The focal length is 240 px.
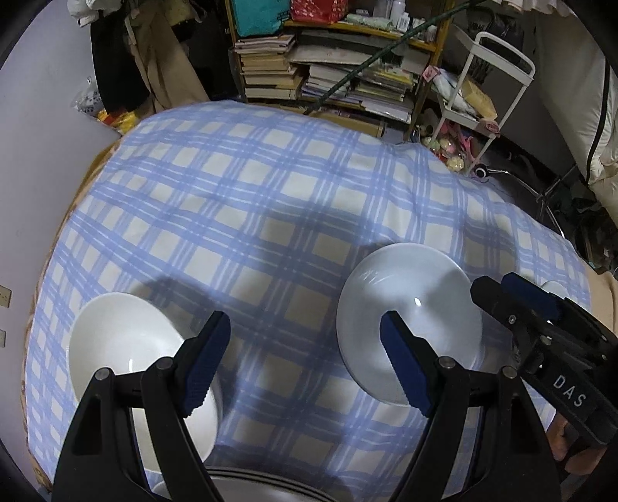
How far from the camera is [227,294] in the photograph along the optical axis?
0.188 metres

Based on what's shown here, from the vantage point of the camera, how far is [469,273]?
0.197 m

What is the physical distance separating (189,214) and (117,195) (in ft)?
0.424

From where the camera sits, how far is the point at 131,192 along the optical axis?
0.230 meters

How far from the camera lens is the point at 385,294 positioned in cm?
17.5

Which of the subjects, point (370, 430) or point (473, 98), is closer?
point (370, 430)

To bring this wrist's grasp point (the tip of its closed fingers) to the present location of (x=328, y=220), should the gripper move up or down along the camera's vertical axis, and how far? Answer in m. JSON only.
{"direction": "up", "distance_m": 0.063}

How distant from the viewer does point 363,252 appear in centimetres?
20.0

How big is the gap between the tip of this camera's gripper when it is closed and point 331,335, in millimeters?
57

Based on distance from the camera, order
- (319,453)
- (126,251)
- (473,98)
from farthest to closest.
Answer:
(473,98), (126,251), (319,453)

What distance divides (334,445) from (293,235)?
0.185m

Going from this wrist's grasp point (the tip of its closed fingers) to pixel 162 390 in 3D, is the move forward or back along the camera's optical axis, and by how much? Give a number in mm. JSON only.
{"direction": "back", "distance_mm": 77}

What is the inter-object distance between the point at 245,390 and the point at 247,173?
20.6 cm

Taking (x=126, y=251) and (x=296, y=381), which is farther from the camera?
(x=126, y=251)

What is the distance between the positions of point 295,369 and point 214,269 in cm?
10.8

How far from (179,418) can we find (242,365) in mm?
126

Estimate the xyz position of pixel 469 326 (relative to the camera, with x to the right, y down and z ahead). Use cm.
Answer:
(12.3, 5.6, 14.3)

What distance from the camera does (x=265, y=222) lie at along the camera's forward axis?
0.214 meters

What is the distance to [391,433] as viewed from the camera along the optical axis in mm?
144

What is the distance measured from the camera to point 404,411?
151 millimetres

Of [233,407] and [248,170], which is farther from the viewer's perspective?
[248,170]

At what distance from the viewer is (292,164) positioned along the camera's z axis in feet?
0.789

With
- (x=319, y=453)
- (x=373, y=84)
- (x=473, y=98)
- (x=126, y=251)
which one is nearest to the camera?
(x=319, y=453)

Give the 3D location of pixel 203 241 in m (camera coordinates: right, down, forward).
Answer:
(-0.096, -0.009, 0.208)

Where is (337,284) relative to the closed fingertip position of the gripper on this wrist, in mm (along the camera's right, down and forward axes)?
(25, -8, 58)

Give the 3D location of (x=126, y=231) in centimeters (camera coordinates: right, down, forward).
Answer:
(-20.0, -2.2, 21.0)

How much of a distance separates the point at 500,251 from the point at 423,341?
0.696 feet
